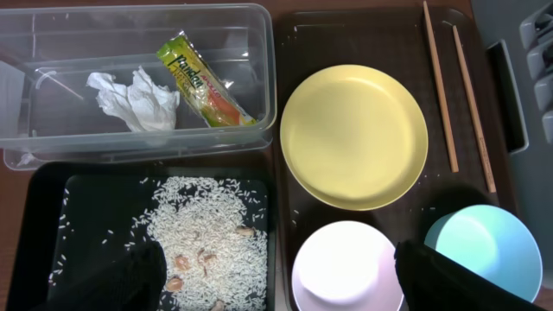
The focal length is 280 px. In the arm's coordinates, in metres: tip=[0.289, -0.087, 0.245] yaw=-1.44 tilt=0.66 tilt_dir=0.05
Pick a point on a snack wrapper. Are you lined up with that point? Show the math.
Snack wrapper: pixel (208, 98)
Where the gripper would land if lowered vertically: (263, 226)
Offset right in the image ≈ -0.070 m
Offset up in the image ≈ 0.150 m
Image right, in the arm's axes = (cos(yaw), sin(yaw)) = (cos(-1.44), sin(-1.44)) = (0.130, -0.991)
Image up, in the arm's axes = (-sin(yaw), cos(yaw)) = (0.991, 0.130)
Move = offset right * image right + offset up * image up = -0.070 * (0.130, -0.991) + 0.150 * (0.991, 0.130) = (0.140, 0.089) m
New position = tip + move = (0.289, -0.087) + (0.140, 0.089) = (0.429, 0.002) m
Length of the move = sqrt(0.140^2 + 0.089^2) = 0.166 m
Lined up (within 0.02 m)? 0.166 >= 0.02, so no
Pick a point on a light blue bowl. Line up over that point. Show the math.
Light blue bowl: pixel (479, 236)
Where the gripper would land if lowered vertically: (263, 226)
Offset right in the image ≈ 0.265 m
Offset up in the image ≈ -0.011 m
Image right, in the arm's axes = (cos(yaw), sin(yaw)) = (cos(-1.44), sin(-1.44)) = (0.130, -0.991)
Image up, in the arm's axes = (-sin(yaw), cos(yaw)) = (0.991, 0.130)
Move = offset right * image right + offset up * image up = 0.265 * (0.130, -0.991) + (-0.011) * (0.991, 0.130) = (0.024, -0.264) m
New position = tip + move = (0.289, -0.087) + (0.024, -0.264) = (0.313, -0.351) m
Length of the move = sqrt(0.024^2 + (-0.264)^2) = 0.265 m
Lined up before the move (within 0.02 m)? 0.265 >= 0.02, so no
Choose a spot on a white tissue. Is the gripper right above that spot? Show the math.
White tissue: pixel (143, 104)
Where the gripper would land if lowered vertically: (263, 226)
Offset right in the image ≈ -0.143 m
Offset up in the image ≈ 0.137 m
Image right, in the arm's axes = (cos(yaw), sin(yaw)) = (cos(-1.44), sin(-1.44)) = (0.130, -0.991)
Image up, in the arm's axes = (-sin(yaw), cos(yaw)) = (0.991, 0.130)
Move = offset right * image right + offset up * image up = -0.143 * (0.130, -0.991) + 0.137 * (0.991, 0.130) = (0.117, 0.160) m
New position = tip + move = (0.289, -0.087) + (0.117, 0.160) = (0.406, 0.073) m
Length of the move = sqrt(0.117^2 + 0.160^2) = 0.198 m
Lined up (within 0.02 m)? 0.198 >= 0.02, so no
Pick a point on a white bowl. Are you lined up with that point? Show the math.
White bowl: pixel (344, 277)
Where the gripper would land if lowered vertically: (263, 226)
Offset right in the image ≈ 0.095 m
Offset up in the image ≈ -0.058 m
Image right, in the arm's axes = (cos(yaw), sin(yaw)) = (cos(-1.44), sin(-1.44)) = (0.130, -0.991)
Image up, in the arm's axes = (-sin(yaw), cos(yaw)) = (0.991, 0.130)
Move = offset right * image right + offset up * image up = 0.095 * (0.130, -0.991) + (-0.058) * (0.991, 0.130) = (-0.045, -0.102) m
New position = tip + move = (0.289, -0.087) + (-0.045, -0.102) = (0.244, -0.189) m
Length of the move = sqrt((-0.045)^2 + (-0.102)^2) = 0.111 m
Lined up (within 0.02 m)? 0.111 >= 0.02, so no
